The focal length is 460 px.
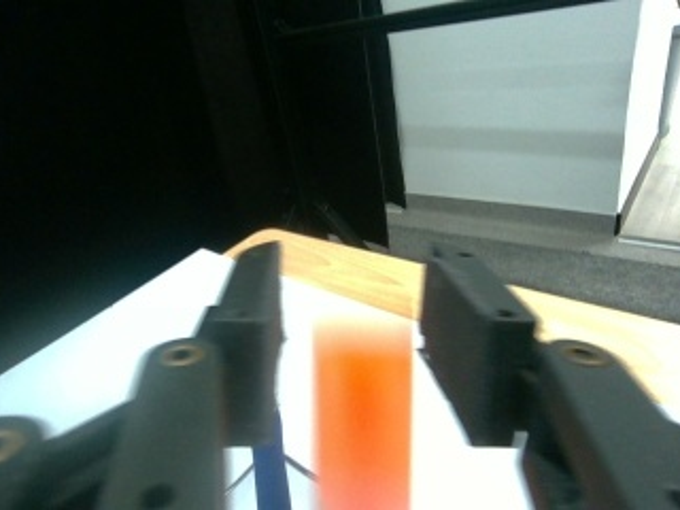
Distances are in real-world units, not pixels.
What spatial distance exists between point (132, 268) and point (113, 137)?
324mm

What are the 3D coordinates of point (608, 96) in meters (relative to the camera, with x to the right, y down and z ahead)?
(0.747, -0.442, 1.329)

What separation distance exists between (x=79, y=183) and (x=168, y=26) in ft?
1.460

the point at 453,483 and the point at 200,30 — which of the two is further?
the point at 200,30

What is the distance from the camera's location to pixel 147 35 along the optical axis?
3.488 feet

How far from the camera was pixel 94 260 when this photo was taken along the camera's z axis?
1.052 metres

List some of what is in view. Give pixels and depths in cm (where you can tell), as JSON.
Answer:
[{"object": "blue pen", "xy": [268, 479], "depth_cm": 15.2}, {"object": "orange marker-like stick", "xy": [362, 415]}]

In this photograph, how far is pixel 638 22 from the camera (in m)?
1.213

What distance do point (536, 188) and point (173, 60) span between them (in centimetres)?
119.5

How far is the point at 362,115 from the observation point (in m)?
1.205

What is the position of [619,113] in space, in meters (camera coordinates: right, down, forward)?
(0.782, -0.397, 1.339)

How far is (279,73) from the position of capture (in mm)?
1274

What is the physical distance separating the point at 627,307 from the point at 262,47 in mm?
1192

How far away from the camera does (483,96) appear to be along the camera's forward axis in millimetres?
1523

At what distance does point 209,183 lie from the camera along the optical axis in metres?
1.276

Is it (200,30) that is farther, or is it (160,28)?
(200,30)

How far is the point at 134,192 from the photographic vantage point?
1.103m

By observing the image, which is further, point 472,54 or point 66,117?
point 472,54
